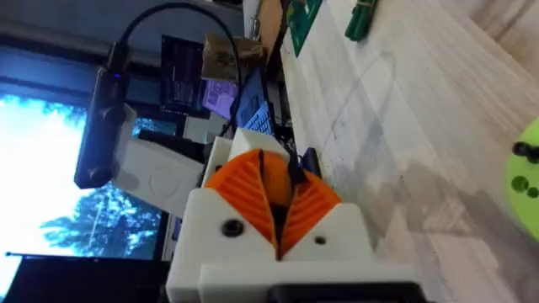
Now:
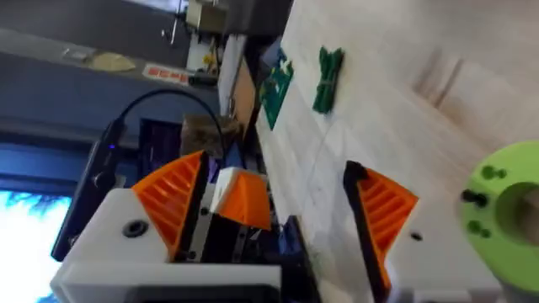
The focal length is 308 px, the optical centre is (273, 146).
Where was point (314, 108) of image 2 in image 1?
[347, 34]
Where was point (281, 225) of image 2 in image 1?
[299, 156]
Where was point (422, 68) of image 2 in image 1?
out of view
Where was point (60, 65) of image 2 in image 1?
out of view
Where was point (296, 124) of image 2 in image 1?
[325, 51]
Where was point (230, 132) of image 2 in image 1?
[252, 56]
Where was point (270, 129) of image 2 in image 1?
[296, 55]
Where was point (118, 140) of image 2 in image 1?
[131, 57]
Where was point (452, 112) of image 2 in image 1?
[519, 47]
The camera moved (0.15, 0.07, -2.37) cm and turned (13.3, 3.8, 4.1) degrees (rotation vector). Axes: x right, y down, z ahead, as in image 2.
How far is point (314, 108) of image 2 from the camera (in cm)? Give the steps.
In image 1: (347, 34)
Lens distortion: small
Without the rotation = (347, 34) rotated by (-13.3, -3.8, -4.1) degrees = (317, 107)
Parallax in x = 317 - 314 = 3 px, too small to triangulate
Estimated depth ≈ 48.7 cm
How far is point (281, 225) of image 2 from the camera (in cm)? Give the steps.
In image 1: (299, 156)
Lens distortion: small
Without the rotation = (299, 156) rotated by (-13.3, -3.8, -4.1) degrees = (282, 228)
Parallax in y = 228 - 225 = 3 px, too small to triangulate
Estimated depth ≈ 59.5 cm
